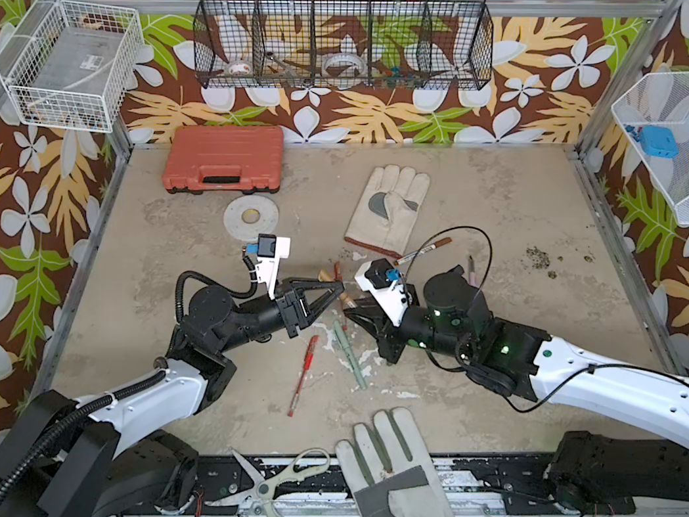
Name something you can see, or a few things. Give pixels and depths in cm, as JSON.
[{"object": "red plastic tool case", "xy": [235, 159], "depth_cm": 116.3}, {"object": "red gel pen", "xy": [314, 341], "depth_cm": 90.6}, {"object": "white tape roll in basket", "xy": [343, 67], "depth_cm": 110.3}]
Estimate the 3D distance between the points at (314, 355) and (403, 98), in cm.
62.4
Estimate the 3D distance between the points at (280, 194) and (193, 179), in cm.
19.9
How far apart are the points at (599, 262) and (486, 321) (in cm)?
56.9
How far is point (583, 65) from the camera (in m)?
1.083
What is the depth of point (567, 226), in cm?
107.3
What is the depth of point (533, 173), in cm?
119.7
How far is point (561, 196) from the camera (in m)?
1.134
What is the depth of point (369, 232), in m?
1.061
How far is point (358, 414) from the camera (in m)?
0.830
